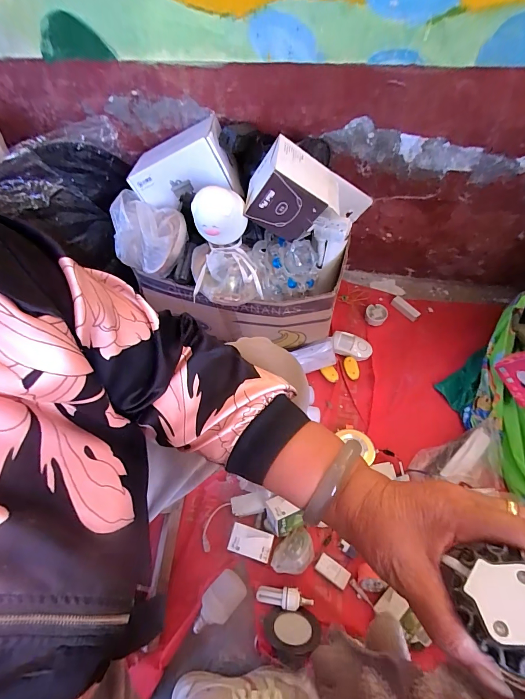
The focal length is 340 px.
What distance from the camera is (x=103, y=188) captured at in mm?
816

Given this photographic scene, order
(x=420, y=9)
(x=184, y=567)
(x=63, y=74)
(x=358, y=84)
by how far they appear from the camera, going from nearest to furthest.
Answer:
1. (x=420, y=9)
2. (x=358, y=84)
3. (x=184, y=567)
4. (x=63, y=74)

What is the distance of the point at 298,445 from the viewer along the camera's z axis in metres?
0.26

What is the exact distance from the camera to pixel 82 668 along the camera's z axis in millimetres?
194

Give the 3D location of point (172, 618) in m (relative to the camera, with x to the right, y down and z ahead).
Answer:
(-0.166, 0.498, 0.620)

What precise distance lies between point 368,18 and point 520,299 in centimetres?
61.8

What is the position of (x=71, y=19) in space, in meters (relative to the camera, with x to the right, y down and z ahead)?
(-0.372, -0.642, 0.654)

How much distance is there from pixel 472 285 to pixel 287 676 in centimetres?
101.3

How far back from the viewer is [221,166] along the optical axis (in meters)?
0.67

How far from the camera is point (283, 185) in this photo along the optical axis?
1.772ft

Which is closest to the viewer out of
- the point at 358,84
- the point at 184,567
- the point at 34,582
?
the point at 34,582

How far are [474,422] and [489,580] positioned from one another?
69.2cm

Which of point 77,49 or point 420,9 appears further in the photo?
point 77,49

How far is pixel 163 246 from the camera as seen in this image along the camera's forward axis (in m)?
0.63

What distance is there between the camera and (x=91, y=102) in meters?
0.78

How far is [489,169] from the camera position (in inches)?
26.89

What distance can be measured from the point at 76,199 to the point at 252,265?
0.47 metres

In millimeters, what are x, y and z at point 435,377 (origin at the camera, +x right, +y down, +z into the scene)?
(431, 70, 837)

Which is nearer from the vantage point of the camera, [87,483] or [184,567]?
[87,483]

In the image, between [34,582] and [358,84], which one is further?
[358,84]

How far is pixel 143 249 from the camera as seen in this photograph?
0.64 m

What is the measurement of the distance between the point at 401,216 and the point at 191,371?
74.5 centimetres

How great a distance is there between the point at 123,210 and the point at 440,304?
2.780 feet
